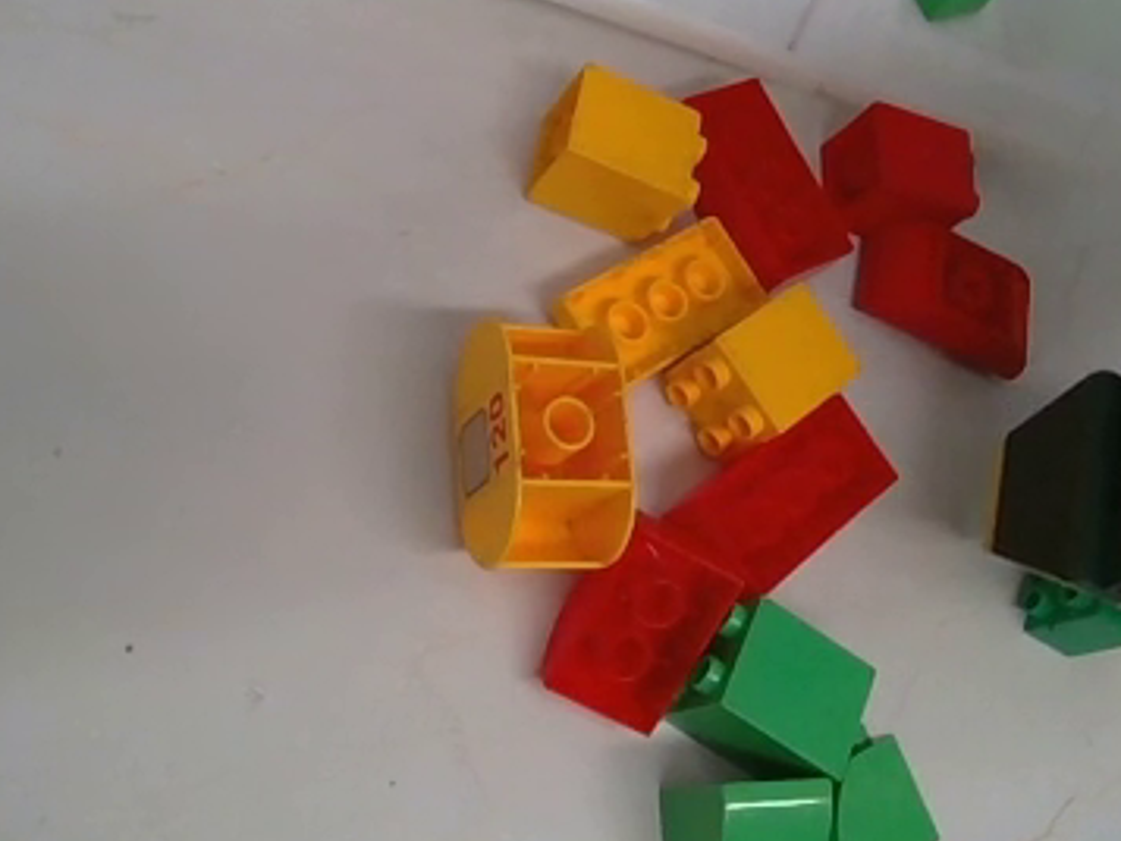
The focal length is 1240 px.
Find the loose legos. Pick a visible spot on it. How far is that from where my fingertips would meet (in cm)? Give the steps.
Where the fingertips would meet: pixel (581, 812), depth ≈ 9.4 cm
Loose legos: pixel (701, 434), depth ≈ 35.2 cm
Ahead = object depth - fingertip depth = 35.2 - 9.4 = 25.8 cm
Right of the fingertips ≈ 3.9 cm
Down from the fingertips ≈ -1.2 cm
Straight-line distance = sqrt(ahead^2 + right^2 + down^2) = sqrt(25.8^2 + 3.9^2 + (-1.2)^2) = 26.1 cm
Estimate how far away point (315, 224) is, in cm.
33.2
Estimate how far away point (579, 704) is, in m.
0.308
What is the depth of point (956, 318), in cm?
38.9
